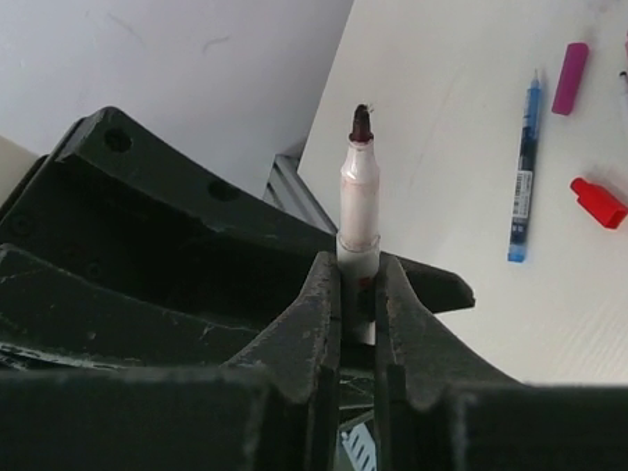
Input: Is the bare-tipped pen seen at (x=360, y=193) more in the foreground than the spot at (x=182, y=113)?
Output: yes
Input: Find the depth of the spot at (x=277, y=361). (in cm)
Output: around 8.1 centimetres
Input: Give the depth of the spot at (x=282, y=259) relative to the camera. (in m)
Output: around 0.165 metres
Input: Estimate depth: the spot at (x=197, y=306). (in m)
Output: around 0.173 metres
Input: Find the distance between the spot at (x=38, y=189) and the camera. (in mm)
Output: around 156 millimetres
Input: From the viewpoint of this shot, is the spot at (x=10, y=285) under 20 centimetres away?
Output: yes
